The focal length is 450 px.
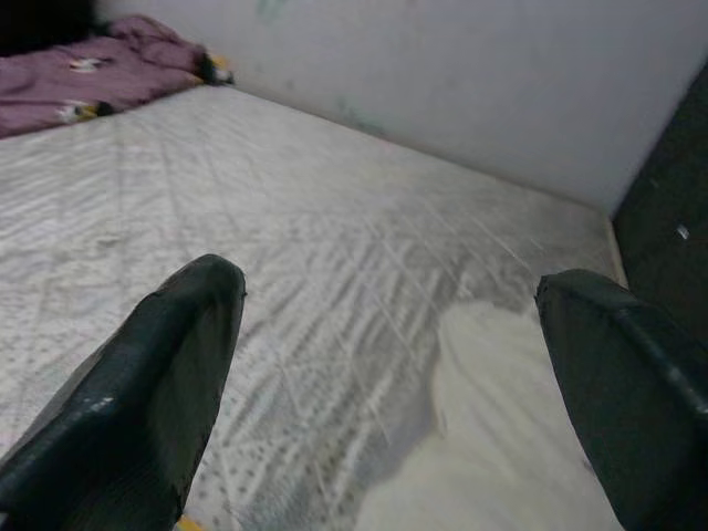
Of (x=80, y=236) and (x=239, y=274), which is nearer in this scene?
(x=239, y=274)

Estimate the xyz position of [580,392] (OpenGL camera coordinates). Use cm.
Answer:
(4.3, -2.5, -8.6)

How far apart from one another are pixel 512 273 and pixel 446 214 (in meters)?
0.223

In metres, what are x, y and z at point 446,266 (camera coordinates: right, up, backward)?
(0.175, -0.011, -0.847)

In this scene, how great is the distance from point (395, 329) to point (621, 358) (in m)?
0.617

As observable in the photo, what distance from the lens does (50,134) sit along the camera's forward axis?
979 millimetres

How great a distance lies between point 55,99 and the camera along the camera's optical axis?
3.508ft

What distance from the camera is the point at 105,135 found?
1021 mm

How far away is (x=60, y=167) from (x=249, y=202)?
1.211 ft

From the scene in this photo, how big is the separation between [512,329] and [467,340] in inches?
2.09

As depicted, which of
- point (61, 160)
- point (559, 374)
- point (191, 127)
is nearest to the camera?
point (559, 374)

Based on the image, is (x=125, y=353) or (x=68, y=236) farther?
(x=68, y=236)

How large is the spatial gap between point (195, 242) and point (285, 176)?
0.329m

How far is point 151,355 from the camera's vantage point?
0.062m

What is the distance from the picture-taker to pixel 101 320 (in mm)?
585

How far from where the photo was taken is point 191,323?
0.233 ft

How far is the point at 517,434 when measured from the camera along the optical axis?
38.1 cm

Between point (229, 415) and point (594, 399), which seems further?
point (229, 415)

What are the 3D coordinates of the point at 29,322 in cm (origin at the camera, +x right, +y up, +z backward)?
(-40.4, -7.8, -56.2)

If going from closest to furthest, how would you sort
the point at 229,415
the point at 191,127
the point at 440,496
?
1. the point at 440,496
2. the point at 229,415
3. the point at 191,127

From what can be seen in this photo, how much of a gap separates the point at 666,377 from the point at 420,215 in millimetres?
943

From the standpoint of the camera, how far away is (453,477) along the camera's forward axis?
35.5 centimetres

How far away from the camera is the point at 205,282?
8.2 cm
